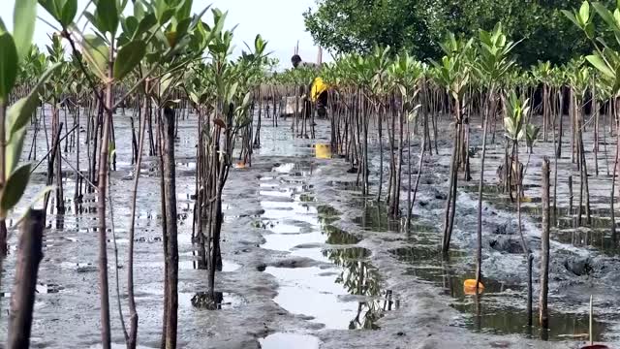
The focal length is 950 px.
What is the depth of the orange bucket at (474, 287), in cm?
752.0
